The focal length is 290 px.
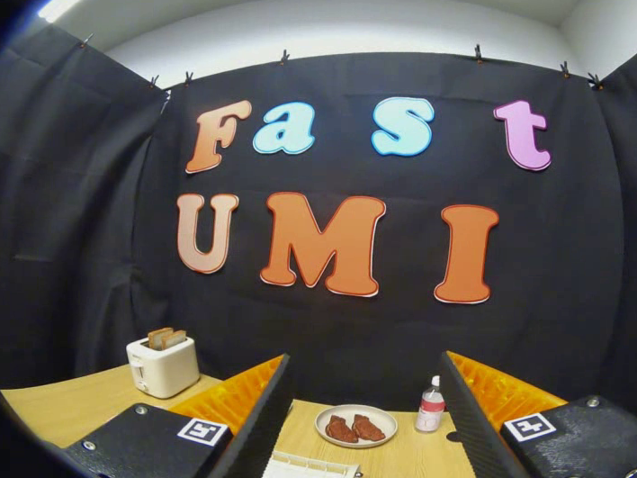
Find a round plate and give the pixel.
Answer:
(355, 426)

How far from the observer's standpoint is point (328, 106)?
0.85 meters

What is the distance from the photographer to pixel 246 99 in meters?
0.97

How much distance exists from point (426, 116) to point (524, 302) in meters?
0.67

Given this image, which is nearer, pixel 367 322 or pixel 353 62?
pixel 367 322

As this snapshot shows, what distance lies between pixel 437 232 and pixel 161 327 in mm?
1068

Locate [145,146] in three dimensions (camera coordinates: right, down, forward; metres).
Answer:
(-0.790, -0.459, 1.088)

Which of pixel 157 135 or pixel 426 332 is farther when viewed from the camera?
pixel 157 135

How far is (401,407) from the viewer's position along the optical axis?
69.5 centimetres

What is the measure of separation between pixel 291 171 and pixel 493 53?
92.4cm

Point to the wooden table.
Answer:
[426,464]

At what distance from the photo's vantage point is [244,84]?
3.230 ft

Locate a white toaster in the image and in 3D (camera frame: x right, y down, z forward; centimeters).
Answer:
[162, 363], at (-40.2, 34.6, 59.6)

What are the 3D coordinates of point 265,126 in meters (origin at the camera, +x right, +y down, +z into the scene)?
(-0.189, -0.430, 0.918)

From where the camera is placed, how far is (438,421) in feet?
1.64

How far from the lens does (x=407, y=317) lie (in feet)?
2.36

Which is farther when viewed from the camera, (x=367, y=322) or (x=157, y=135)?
(x=157, y=135)

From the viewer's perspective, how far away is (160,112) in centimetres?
114.8

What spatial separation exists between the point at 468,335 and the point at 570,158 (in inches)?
26.17

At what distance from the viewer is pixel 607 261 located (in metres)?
0.53

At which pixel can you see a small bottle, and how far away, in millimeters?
(430, 407), 512 millimeters
